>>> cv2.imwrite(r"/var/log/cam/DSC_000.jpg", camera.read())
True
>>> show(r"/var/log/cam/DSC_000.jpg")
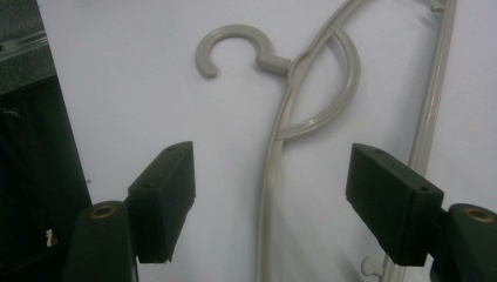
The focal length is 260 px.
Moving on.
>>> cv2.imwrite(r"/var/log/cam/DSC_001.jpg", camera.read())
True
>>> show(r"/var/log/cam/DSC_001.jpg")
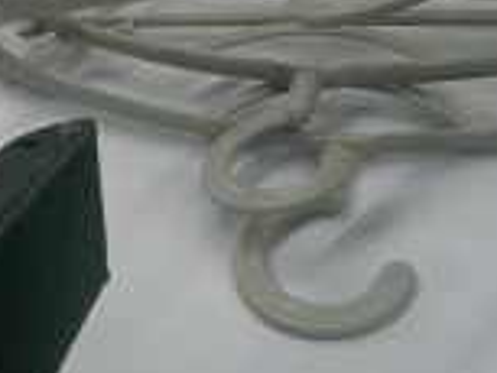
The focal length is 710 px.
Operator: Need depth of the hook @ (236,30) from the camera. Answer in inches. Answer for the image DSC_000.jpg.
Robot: 9.0
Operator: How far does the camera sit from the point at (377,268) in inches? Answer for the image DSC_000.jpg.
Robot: 6.0
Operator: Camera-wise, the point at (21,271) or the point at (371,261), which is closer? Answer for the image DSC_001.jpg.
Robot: point at (21,271)
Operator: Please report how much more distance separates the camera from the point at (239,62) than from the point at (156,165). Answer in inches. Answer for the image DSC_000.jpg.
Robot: 5.5
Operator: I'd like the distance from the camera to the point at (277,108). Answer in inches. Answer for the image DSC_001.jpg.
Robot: 12.3
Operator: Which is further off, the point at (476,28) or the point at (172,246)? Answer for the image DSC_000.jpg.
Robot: point at (476,28)
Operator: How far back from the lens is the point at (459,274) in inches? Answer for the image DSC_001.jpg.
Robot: 9.9
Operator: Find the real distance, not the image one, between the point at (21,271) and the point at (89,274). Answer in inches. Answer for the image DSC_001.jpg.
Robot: 0.7
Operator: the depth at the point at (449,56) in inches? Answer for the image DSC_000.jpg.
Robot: 8.6
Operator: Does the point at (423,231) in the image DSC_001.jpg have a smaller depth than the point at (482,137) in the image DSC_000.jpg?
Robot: no
